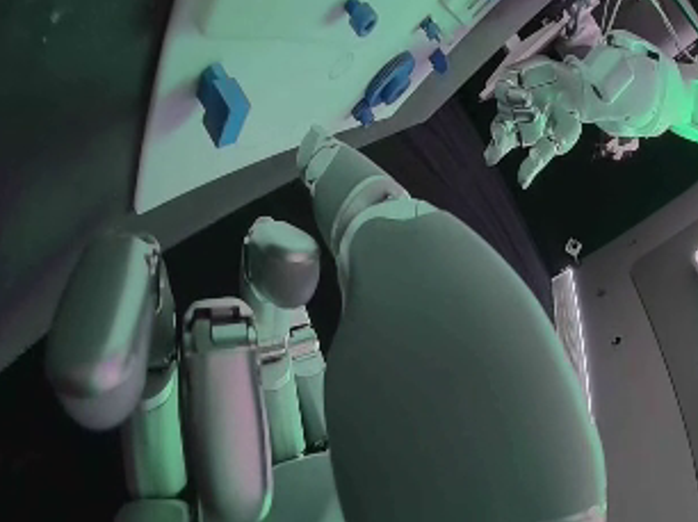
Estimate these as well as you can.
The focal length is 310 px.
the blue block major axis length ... 3 centimeters
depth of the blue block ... 12 centimeters
